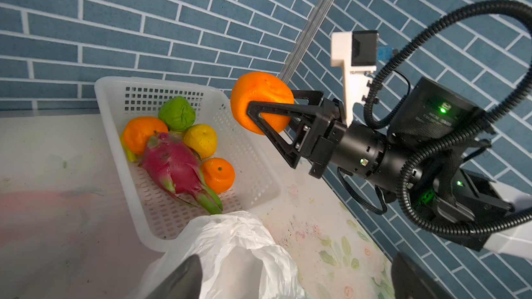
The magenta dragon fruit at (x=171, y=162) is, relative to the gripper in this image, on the left.
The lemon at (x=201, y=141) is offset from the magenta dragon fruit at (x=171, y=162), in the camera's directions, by 1.1 cm right, 3.4 cm up and 9.6 cm forward.
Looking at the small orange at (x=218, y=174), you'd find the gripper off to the right in this shot.
